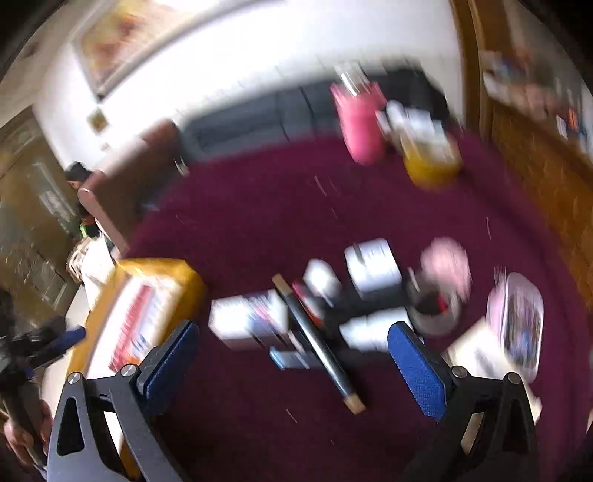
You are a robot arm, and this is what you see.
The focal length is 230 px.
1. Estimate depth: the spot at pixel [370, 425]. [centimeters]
15.3 cm
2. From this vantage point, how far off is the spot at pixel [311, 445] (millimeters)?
153 mm
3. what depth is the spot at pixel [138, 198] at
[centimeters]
124.9 cm
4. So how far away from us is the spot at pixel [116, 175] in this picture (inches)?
40.9 in
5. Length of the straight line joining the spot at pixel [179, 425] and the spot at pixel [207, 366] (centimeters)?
8.7 cm
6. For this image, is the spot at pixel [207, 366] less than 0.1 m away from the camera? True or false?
false
